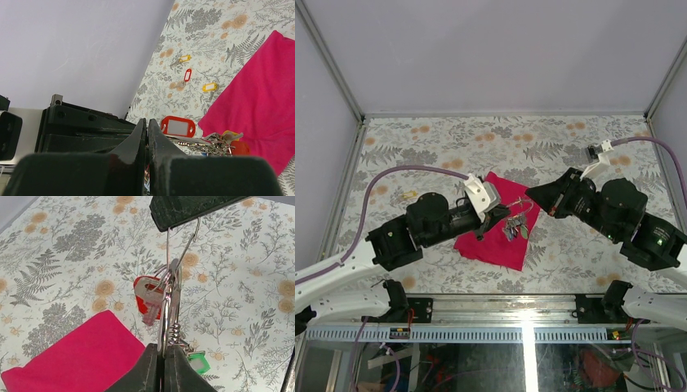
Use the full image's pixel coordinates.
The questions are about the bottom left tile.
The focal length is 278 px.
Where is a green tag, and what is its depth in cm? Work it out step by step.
Pixel: (199, 363)
Edge pixels: (195, 352), (202, 373)
Size in the image = sqrt((202 - 195)**2 + (373 - 352)**2) = 22 px
Actual size ~ 3.7 cm
Depth = focal length * actual size / size in the image = 278 * 3.7 / 22 = 46.8 cm
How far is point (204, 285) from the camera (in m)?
0.539
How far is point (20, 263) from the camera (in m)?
0.610
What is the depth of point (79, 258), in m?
0.603
